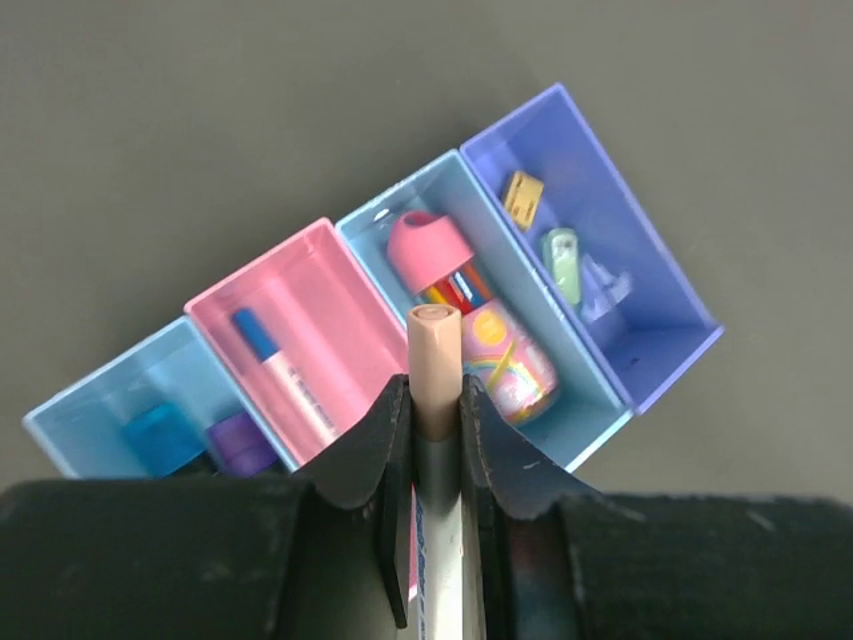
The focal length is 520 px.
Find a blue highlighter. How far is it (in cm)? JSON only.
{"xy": [157, 434], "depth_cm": 26.6}
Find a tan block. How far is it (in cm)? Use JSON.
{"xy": [523, 195], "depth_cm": 33.0}
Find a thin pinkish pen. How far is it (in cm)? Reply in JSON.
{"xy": [433, 358], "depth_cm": 11.4}
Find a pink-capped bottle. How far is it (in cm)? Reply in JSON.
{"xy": [480, 327], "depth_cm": 28.7}
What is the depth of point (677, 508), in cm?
3.2
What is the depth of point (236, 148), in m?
0.300
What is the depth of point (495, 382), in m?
0.289
